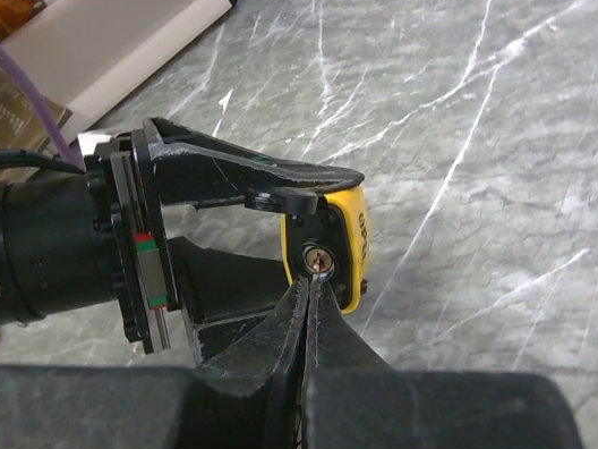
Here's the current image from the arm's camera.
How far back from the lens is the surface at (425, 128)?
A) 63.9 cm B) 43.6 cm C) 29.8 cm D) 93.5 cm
C
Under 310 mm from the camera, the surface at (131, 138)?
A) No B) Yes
B
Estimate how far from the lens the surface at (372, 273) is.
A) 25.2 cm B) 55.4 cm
A
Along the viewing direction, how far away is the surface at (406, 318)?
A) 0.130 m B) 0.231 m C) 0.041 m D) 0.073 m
B
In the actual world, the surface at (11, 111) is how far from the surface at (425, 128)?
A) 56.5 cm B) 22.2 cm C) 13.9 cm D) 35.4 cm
D
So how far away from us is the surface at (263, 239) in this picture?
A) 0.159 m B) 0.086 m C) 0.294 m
C
